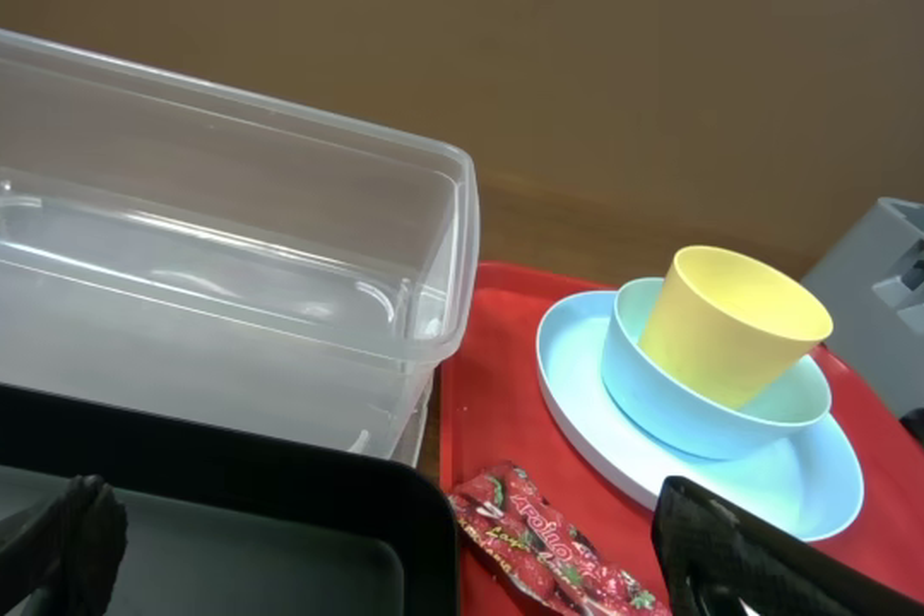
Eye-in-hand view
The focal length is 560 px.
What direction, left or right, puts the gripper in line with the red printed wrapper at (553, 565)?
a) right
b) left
a
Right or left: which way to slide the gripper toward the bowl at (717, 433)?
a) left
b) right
b
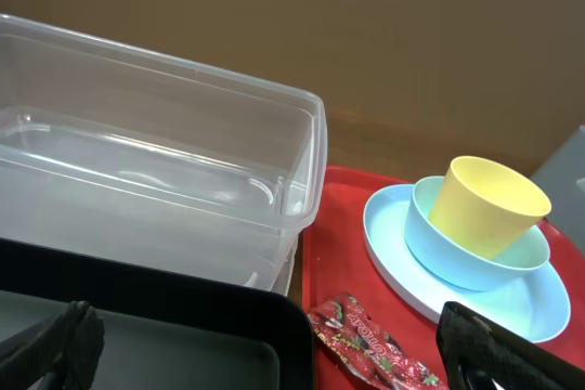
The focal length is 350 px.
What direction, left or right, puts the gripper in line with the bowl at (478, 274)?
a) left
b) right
b
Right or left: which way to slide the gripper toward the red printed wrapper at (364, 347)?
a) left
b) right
b
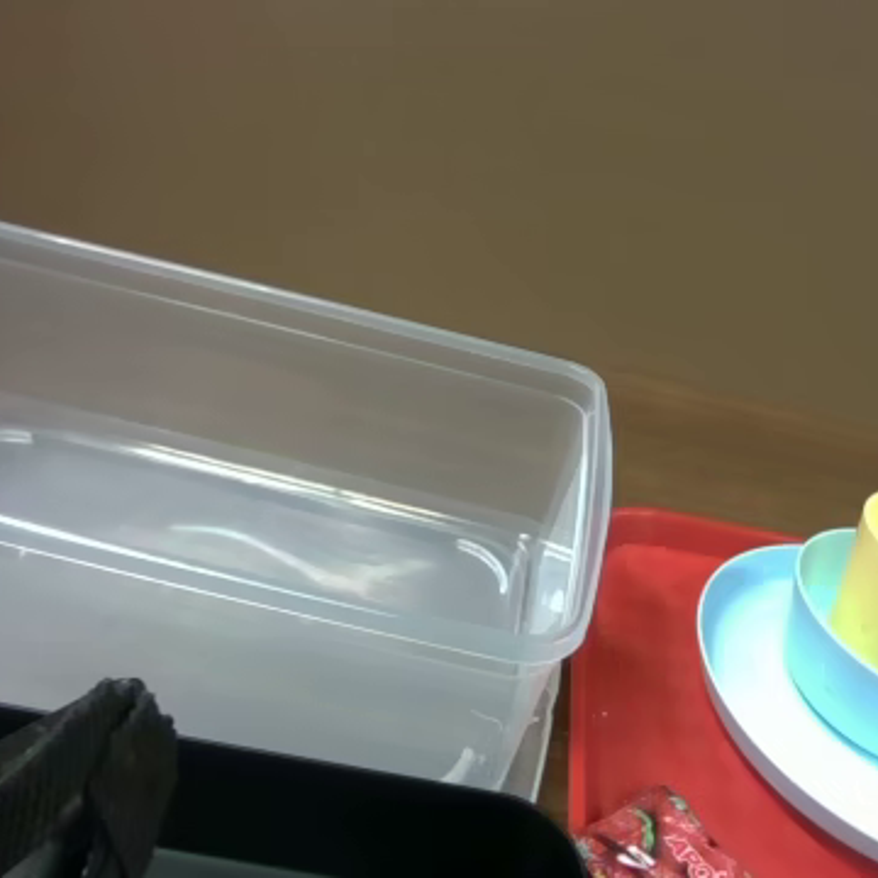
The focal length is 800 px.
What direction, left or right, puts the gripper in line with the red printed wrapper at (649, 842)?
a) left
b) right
b
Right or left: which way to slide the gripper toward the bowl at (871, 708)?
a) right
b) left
a
